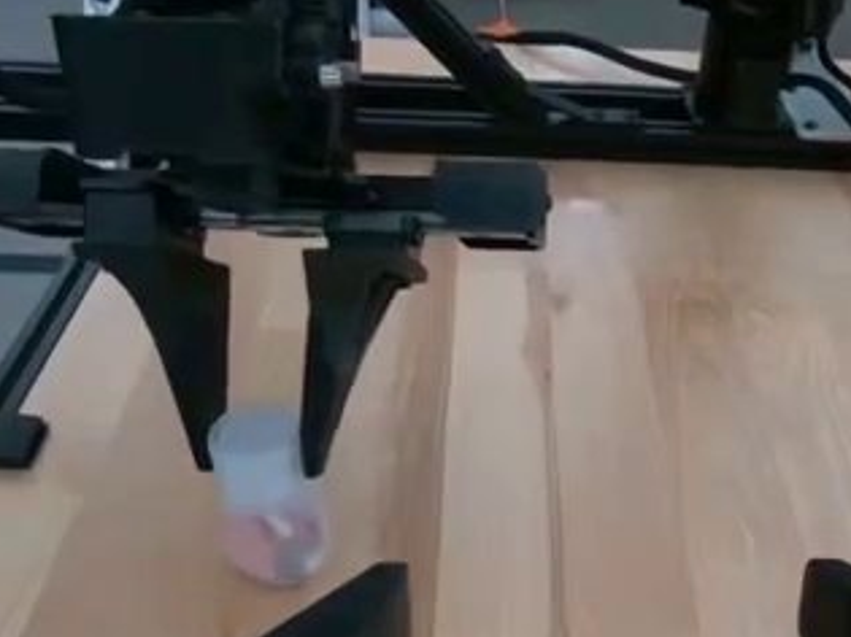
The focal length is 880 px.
Estimate how far from the lens the white cap located at <255, 435> is. (in mm) Roughly is fine. Answer in JSON. -> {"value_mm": 284}
Planning a pinch grasp on the white cap located at <255, 435>: how wide is it? (in mm) Roughly is fine. Answer in JSON. -> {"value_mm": 28}
